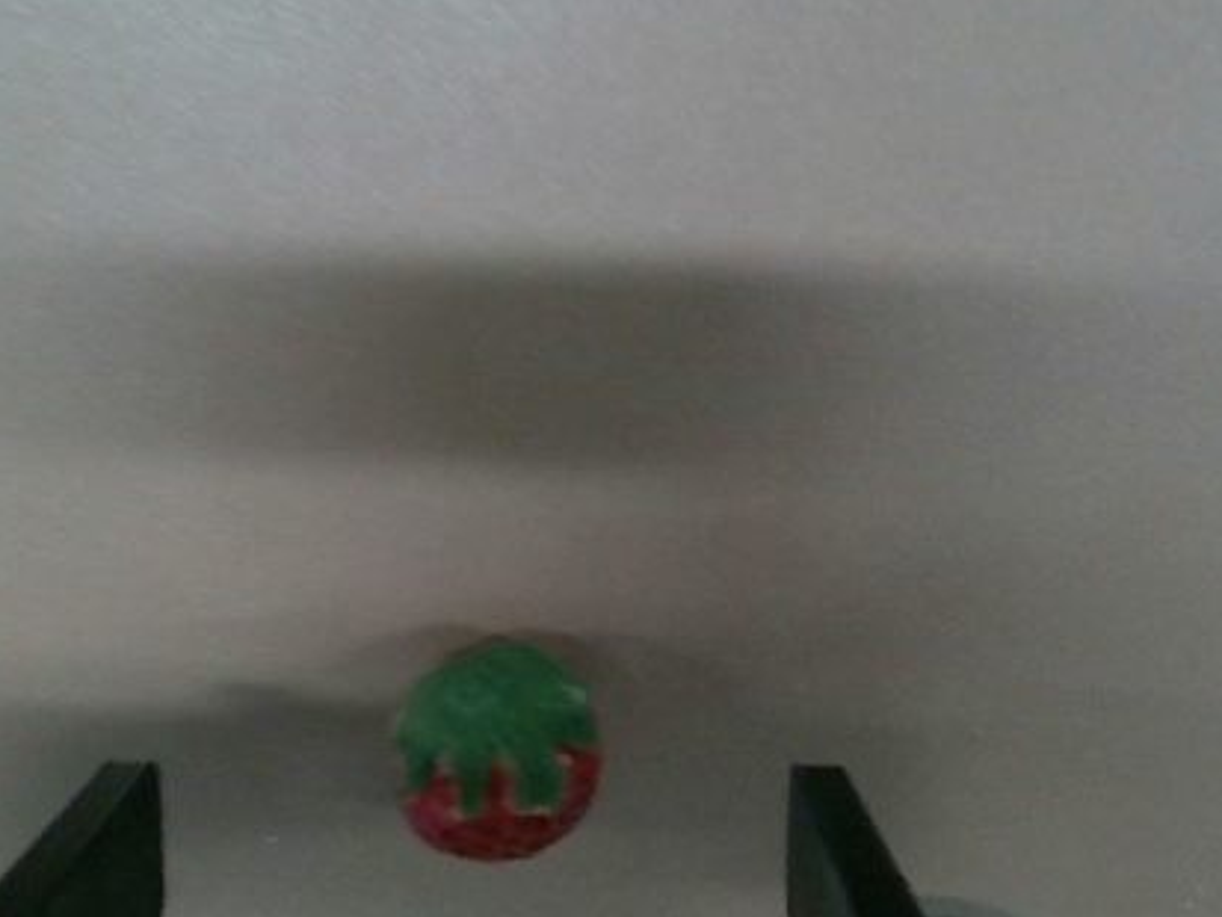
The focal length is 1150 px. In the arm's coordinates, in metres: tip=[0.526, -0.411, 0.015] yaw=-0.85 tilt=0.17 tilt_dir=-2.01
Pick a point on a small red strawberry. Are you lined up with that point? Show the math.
Small red strawberry: pixel (495, 735)
Where the gripper would land: (475, 798)
Gap right in the picture ≈ 0.003 m
Gap up in the picture ≈ 0.009 m
Picture right, in the arm's axes = (cos(yaw), sin(yaw)) = (cos(-0.85), sin(-0.85)) = (0.660, -0.751)
Picture up, in the arm's axes = (-sin(yaw), cos(yaw)) = (0.751, 0.660)
Move = gap right * picture right + gap up * picture up = 0.003 * (0.660, -0.751) + 0.009 * (0.751, 0.660) = (0.009, 0.004) m
Goal = tip + move = (0.526, -0.411) + (0.009, 0.004) = (0.535, -0.407) m
Length of the move = sqrt(0.009^2 + 0.004^2) = 0.010 m
Lined up (within 0.02 m)? 0.010 < 0.02, so yes
